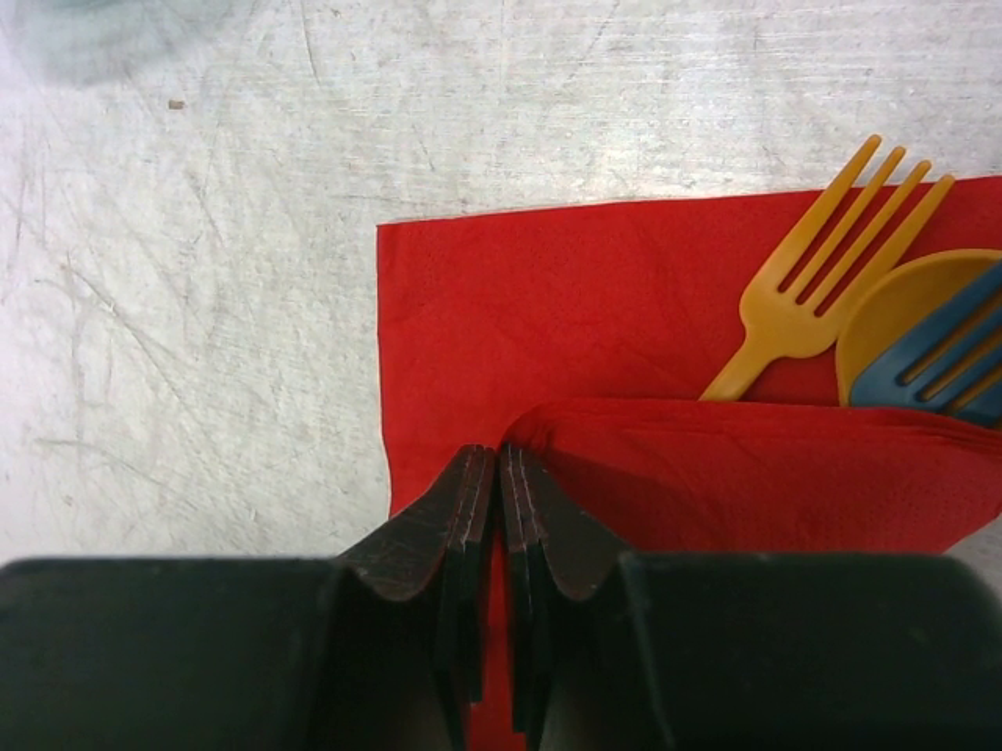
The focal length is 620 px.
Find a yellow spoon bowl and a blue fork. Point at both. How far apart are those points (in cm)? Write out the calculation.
Yellow spoon bowl: pixel (919, 285), depth ~ 12.4 cm
Blue fork: pixel (882, 384), depth ~ 12.8 cm
Offset in the image plane ~ 2.1 cm
Depth offset = 12.8 - 12.4 = 0.4 cm
Total distance = sqrt(offset in the image plane**2 + depth offset**2) = sqrt(2.1**2 + 0.4**2) = 2.1 cm
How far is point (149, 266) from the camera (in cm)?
27.3
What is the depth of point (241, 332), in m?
0.246
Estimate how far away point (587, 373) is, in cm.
16.8
